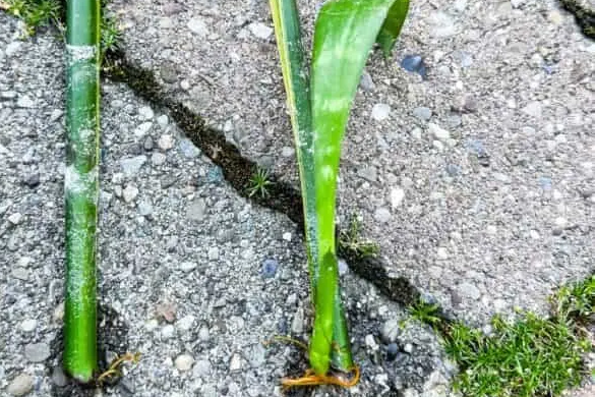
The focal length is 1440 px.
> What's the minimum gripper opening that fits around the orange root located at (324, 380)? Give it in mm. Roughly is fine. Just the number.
4
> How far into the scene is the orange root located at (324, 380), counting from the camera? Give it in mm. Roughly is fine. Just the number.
503
